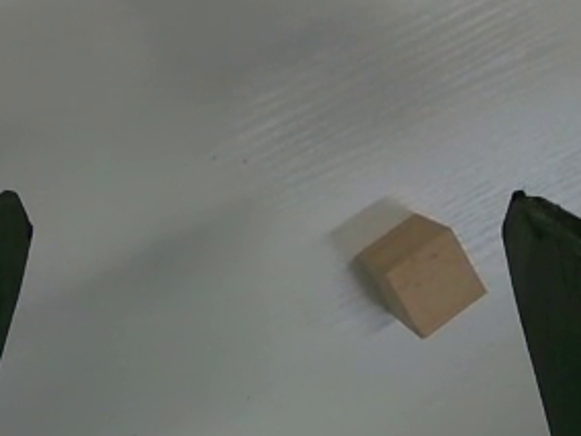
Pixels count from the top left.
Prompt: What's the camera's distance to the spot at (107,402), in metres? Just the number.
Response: 0.296

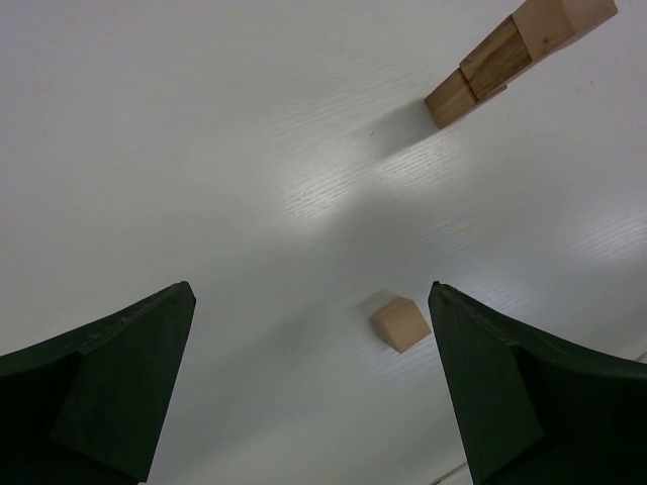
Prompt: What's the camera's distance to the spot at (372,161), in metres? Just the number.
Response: 0.326

